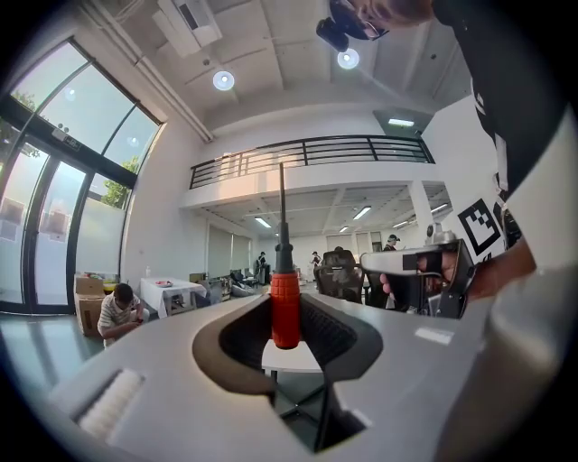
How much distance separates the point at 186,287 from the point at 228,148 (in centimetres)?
364.1

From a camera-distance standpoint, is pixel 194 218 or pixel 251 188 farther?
pixel 194 218

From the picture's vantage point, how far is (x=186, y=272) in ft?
10.182

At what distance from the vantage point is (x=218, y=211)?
4072mm

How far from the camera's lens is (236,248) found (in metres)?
6.073

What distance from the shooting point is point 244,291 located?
190.08 inches

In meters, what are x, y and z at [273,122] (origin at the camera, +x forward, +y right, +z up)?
(3.315, -0.357, 3.071)

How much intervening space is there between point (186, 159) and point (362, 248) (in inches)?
318.50

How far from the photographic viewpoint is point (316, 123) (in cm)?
306.0

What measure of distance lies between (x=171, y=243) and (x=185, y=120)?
345.5 centimetres

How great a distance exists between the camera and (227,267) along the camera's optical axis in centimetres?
524.0

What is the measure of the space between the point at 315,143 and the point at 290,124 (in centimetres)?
110.3

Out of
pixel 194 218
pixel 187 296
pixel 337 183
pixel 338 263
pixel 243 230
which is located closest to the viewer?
pixel 338 263

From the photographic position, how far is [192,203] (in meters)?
2.907

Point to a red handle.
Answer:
(284,306)

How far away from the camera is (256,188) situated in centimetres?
263.3

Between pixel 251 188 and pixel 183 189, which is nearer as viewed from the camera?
pixel 251 188

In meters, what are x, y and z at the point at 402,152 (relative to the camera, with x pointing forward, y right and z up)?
(2.475, 2.856, 1.872)
